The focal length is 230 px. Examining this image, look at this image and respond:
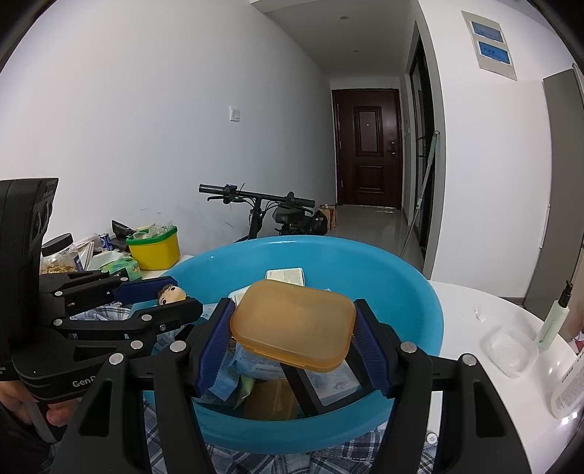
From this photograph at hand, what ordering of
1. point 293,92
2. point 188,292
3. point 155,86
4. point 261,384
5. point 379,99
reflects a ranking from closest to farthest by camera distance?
point 261,384 → point 188,292 → point 155,86 → point 293,92 → point 379,99

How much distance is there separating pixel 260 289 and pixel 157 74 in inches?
42.83

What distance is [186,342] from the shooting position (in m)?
0.075

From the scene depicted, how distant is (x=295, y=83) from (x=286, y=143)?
760mm

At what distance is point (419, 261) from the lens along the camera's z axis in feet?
6.593

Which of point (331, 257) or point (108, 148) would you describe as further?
point (108, 148)

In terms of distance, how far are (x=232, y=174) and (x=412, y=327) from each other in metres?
1.309

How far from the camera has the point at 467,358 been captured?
0.188ft

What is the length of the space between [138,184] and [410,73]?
3.175 m

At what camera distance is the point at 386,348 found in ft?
0.241

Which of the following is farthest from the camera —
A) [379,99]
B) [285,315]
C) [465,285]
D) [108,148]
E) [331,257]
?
[379,99]

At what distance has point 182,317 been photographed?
13.4cm

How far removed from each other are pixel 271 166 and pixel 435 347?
176.6 centimetres

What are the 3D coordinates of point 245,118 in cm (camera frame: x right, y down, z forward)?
(-30.7, -79.6, 134.3)

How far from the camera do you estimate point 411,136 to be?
99.21 inches

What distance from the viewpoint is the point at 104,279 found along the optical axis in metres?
0.131

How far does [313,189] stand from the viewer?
110.62 inches

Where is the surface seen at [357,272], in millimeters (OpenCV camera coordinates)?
(98, 53, 323)

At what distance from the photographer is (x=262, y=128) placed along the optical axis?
1555 mm

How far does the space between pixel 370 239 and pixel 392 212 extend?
51.31 inches

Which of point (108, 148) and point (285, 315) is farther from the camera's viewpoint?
point (108, 148)

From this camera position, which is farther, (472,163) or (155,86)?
(472,163)

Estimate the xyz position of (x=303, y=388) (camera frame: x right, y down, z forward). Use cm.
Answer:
(0.8, 10.4, 13.0)
